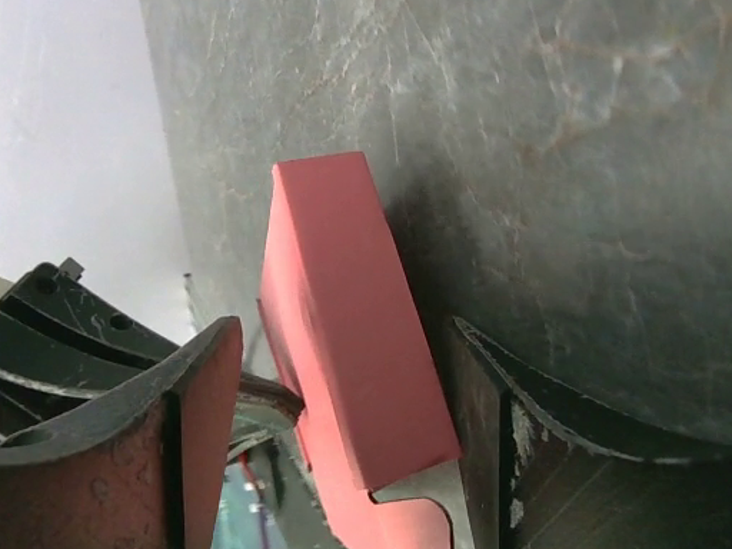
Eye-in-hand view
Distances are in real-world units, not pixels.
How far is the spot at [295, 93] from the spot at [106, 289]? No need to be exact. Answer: Around 23 in, point to point.
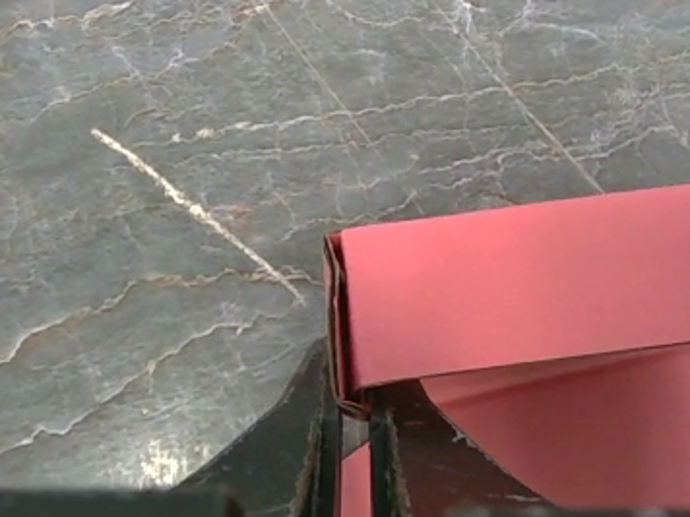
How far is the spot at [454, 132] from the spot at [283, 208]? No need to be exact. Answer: Around 2 in, point to point.
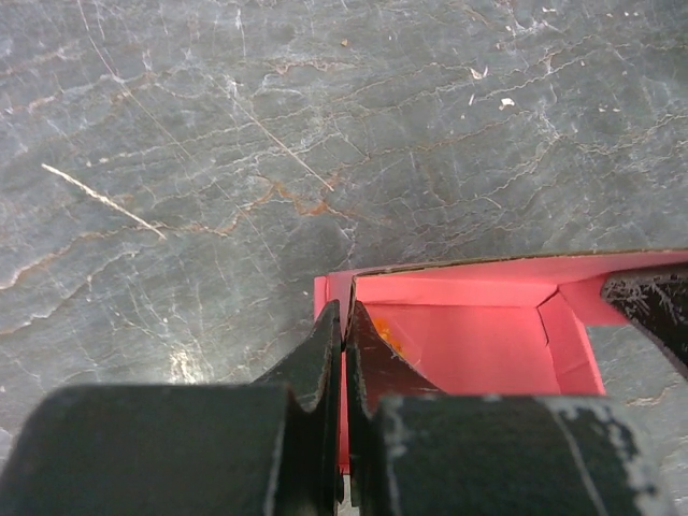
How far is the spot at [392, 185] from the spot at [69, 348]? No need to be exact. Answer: Around 7 in, point to point.
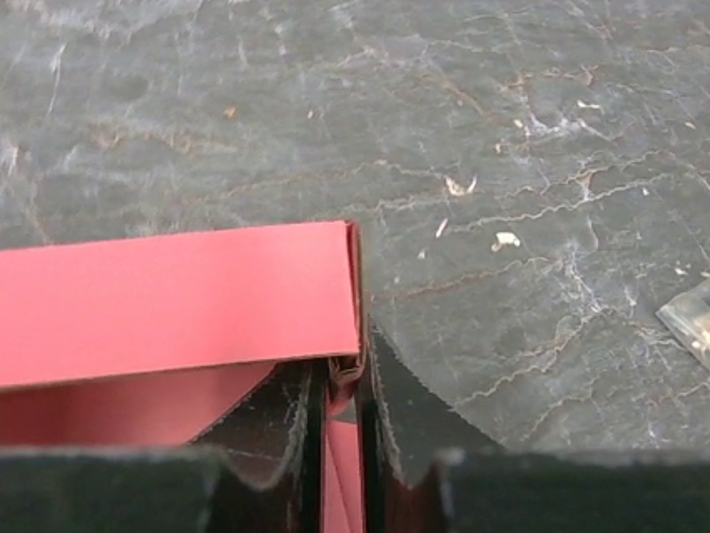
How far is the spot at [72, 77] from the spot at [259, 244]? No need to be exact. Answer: Around 6 in, point to point.
